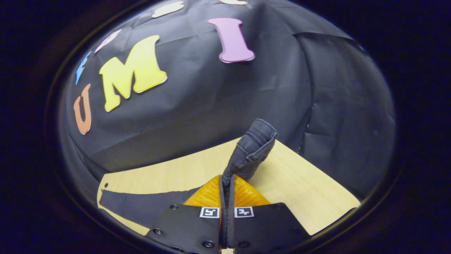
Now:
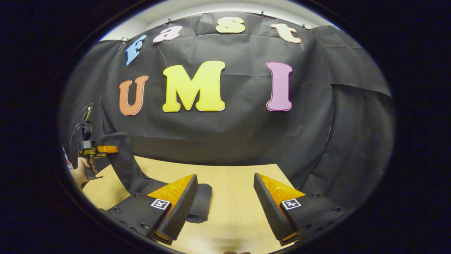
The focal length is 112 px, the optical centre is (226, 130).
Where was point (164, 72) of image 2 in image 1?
[100, 72]
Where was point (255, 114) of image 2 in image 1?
[208, 71]
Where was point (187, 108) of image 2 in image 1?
[126, 96]
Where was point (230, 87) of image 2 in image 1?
[169, 54]
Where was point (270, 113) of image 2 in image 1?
[228, 67]
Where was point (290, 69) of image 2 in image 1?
[239, 21]
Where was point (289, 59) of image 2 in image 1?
[236, 14]
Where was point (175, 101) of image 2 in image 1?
[114, 95]
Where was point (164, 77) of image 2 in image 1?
[100, 76]
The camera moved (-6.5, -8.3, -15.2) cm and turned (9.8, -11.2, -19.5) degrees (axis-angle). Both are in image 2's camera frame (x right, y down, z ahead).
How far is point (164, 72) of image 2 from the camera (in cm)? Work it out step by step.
Same point in image 1: (100, 72)
Lens distortion: too large to triangulate
Depth ~ 49.5 cm
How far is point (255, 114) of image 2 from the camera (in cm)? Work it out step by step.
Same point in image 1: (208, 71)
Lens distortion: too large to triangulate
Depth ~ 55.6 cm
